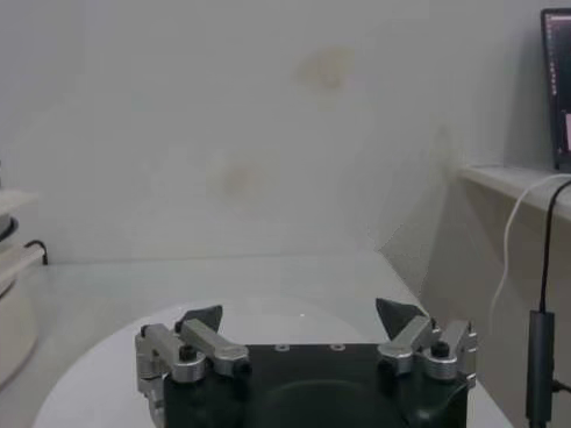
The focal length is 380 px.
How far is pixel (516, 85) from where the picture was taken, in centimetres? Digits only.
64

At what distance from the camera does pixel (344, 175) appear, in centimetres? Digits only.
67

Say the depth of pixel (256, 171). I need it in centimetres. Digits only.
66

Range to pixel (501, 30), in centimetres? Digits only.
62

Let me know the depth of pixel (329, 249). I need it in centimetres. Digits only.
71

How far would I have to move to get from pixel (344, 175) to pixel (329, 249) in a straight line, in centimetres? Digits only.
14

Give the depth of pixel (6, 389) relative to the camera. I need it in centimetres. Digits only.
39

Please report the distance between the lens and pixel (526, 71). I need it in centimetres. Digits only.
64

